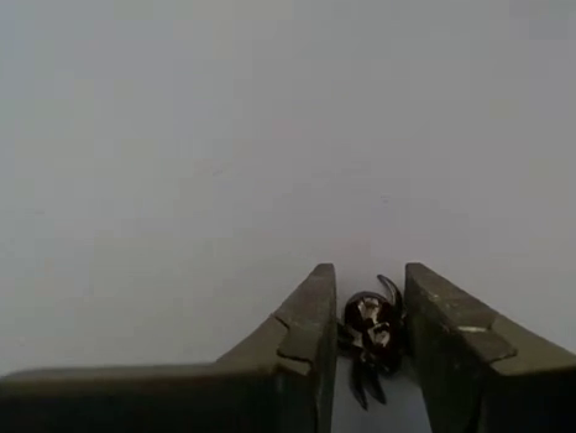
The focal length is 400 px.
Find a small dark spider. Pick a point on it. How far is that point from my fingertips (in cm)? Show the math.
Where the fingertips would meet: pixel (370, 290), depth ≈ 10.9 cm
Small dark spider: pixel (371, 333), depth ≈ 9.4 cm
Forward = object depth − fingertip depth = 9.4 − 10.9 = -1.5 cm
Right of the fingertips ≈ -0.1 cm
Down from the fingertips ≈ 0.7 cm
Straight-line distance = √(forward² + right² + down²) = √((-1.5)² + (-0.1)² + 0.7²) = 1.7 cm
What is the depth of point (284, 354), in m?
0.061
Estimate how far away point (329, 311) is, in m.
0.078
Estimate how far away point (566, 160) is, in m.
0.127
